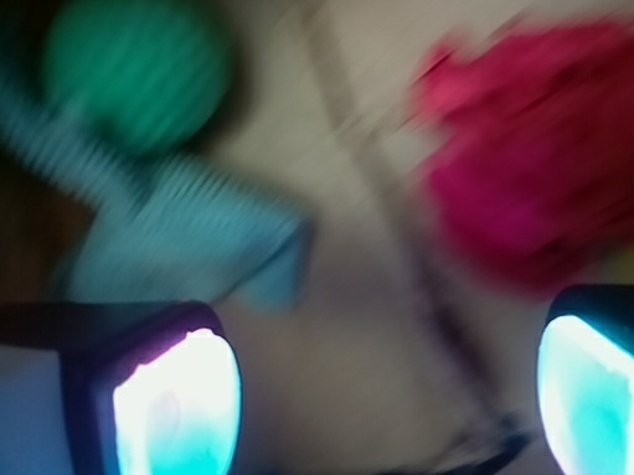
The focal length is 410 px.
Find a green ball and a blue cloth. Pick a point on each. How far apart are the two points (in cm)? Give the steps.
Green ball: at (134, 63), depth ≈ 9.2 cm
Blue cloth: at (176, 236), depth ≈ 10.3 cm
Offset across the image ≈ 4.1 cm
Depth offset = 10.3 − 9.2 = 1.1 cm
Distance = √(offset across the image² + depth offset²) = √(4.1² + 1.1²) = 4.2 cm
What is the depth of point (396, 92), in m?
0.12
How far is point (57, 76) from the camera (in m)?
0.09
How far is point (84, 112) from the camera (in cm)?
9.0
